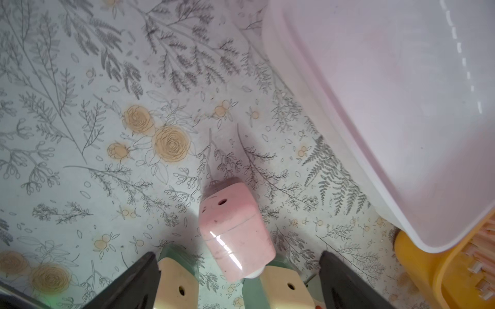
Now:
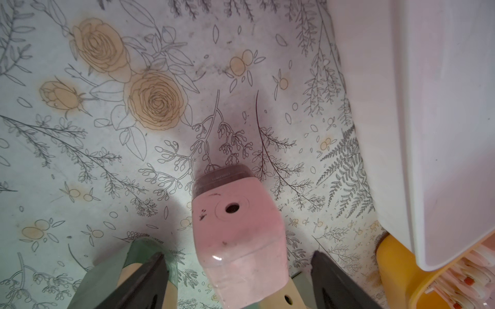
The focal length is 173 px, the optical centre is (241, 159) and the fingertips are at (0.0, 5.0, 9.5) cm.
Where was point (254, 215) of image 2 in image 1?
[235, 202]
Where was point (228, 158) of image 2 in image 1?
[225, 174]
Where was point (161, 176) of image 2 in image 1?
[179, 194]
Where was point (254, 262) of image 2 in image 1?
[239, 235]
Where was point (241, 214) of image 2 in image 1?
[227, 203]
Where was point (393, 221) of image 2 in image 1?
[382, 208]
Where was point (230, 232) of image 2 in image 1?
[219, 214]
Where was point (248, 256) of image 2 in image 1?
[233, 230]
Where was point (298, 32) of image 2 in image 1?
[257, 81]
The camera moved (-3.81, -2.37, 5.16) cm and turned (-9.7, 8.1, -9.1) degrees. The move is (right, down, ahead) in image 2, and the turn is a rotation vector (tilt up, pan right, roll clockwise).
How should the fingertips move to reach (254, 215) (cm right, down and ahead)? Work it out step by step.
Match in image 1: (235, 202)
Lens distortion: small
Corrected for the turn = (235, 202) rotated by (9.7, -8.1, 9.1) degrees = (206, 169)
Disparity in x = 206 - 254 = -48 px
Pixels from centre = 206 - 241 = -35 px
Depth = (focal length * move right - pixels from centre * move ahead) / disparity = (173 * (-3.81) - (-35) * 5.16) / (-48) = (-659.13 - (-180.6)) / (-48) = -478.53 / (-48) = 10.0 cm
Right of the camera ~ 0.8 cm
Down from the camera ~ 3.0 cm
From the fingertips = (right, down, depth) - fingertips = (0.8, 3.0, 10.0) - (0.0, 5.0, 9.5) = (0.8, -2.0, 0.5) cm
Between the fingers? maybe
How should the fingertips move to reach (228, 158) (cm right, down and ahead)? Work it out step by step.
Match in image 1: (225, 174)
Lens distortion: small
Corrected for the turn = (225, 174) rotated by (9.7, -8.1, 9.1) degrees = (200, 140)
Disparity in x = 200 - 228 = -28 px
Pixels from centre = 200 - 241 = -41 px
Depth = (focal length * move right - pixels from centre * move ahead) / disparity = (173 * (-3.81) - (-41) * 5.16) / (-28) = (-659.13 - (-211.56)) / (-28) = -447.57 / (-28) = 16.0 cm
Right of the camera = (x - centre x) * depth / focal length = (228 - 241) * 16.0 / 173 = -1.2 cm
Down from the camera = (y - centre y) * depth / focal length = (158 - 159) * 16.0 / 173 = -0.1 cm
From the fingertips = (right, down, depth) - fingertips = (-1.2, -0.1, 16.0) - (0.0, 5.0, 9.5) = (-1.2, -5.1, 6.5) cm
Between the fingers? no
